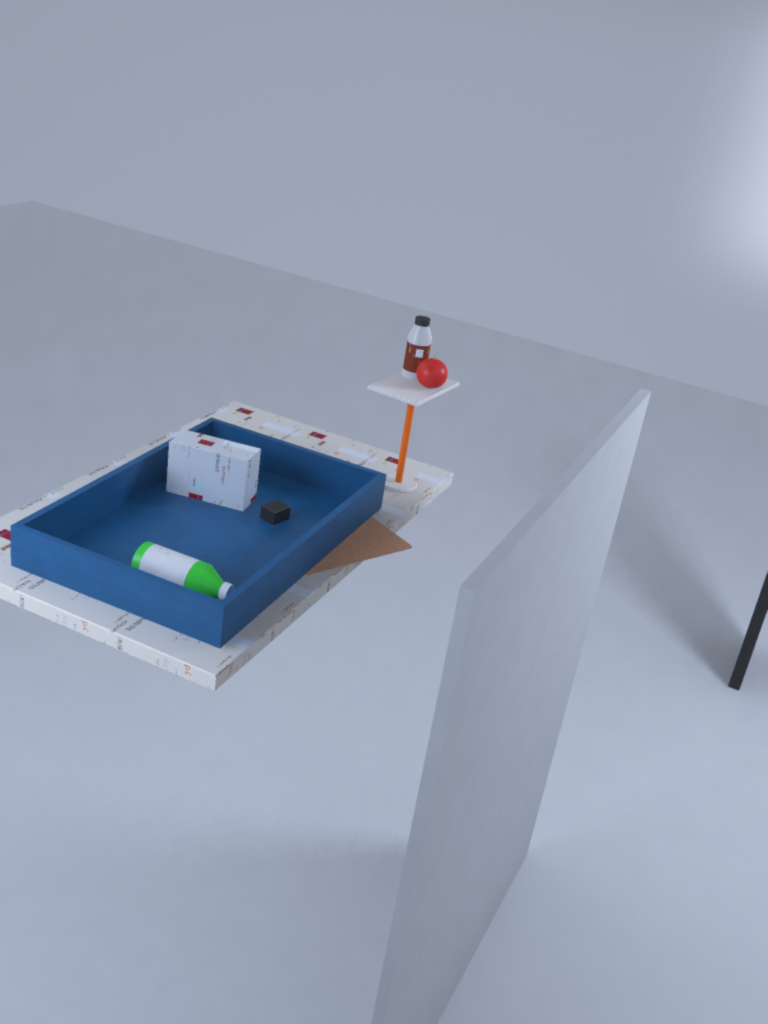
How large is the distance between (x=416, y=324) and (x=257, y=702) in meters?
1.338

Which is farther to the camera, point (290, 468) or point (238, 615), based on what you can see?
point (290, 468)

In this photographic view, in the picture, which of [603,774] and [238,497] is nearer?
[238,497]

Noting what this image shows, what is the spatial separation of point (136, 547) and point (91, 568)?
0.594 feet

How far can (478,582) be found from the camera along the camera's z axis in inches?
55.35

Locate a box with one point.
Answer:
(213, 470)

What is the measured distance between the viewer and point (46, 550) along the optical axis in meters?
1.783

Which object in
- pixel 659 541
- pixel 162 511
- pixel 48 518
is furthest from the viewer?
pixel 659 541

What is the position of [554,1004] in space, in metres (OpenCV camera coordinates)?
(0.357, 1.030, 2.337)

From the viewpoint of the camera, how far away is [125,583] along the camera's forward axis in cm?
173.8

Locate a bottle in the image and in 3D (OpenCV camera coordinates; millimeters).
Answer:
(417, 346), at (66, -326, 2202)

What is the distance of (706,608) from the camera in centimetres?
394.1

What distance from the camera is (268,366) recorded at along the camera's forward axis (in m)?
5.469

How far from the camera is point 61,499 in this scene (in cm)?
189.6

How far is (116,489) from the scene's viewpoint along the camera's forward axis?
6.651 ft

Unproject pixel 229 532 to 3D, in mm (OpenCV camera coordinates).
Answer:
(-280, 37, 2027)

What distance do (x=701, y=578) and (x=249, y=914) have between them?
2337 mm

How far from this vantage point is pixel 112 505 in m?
2.031

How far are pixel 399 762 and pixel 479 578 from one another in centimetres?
165.0
